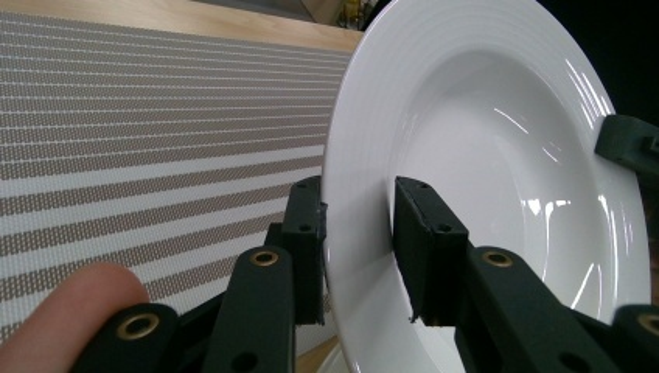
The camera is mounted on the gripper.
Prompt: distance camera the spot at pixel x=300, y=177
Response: Approximately 28 centimeters.

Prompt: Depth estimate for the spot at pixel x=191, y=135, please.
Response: Approximately 26 centimeters.

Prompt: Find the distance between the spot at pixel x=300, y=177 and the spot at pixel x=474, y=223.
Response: Approximately 16 centimeters.

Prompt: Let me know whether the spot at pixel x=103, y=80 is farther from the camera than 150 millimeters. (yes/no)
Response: Yes.

